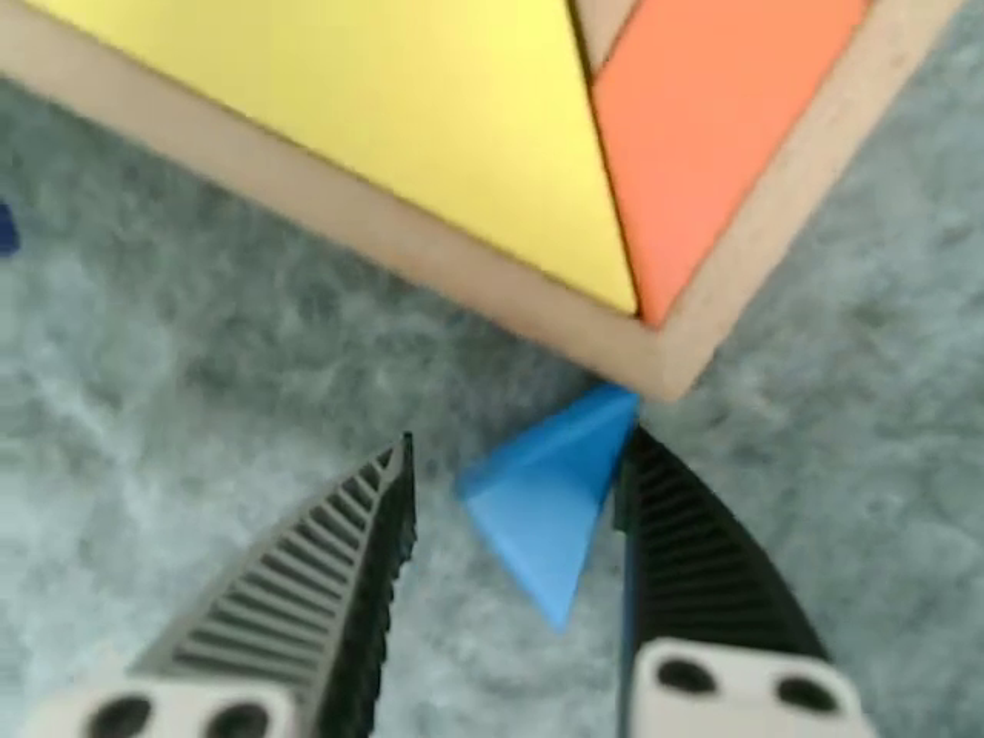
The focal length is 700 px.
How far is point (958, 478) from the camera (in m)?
0.12
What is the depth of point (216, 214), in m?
0.10
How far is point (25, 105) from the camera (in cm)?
9.6
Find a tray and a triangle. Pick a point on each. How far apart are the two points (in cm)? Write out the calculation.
Tray: at (371, 248), depth ≈ 9.6 cm
Triangle: at (546, 498), depth ≈ 11.3 cm
Gap across the image ≈ 4.6 cm
Depth gap = 11.3 − 9.6 = 1.7 cm
Straight-line distance = √(gap across the image² + depth gap²) = √(4.6² + 1.7²) = 4.9 cm
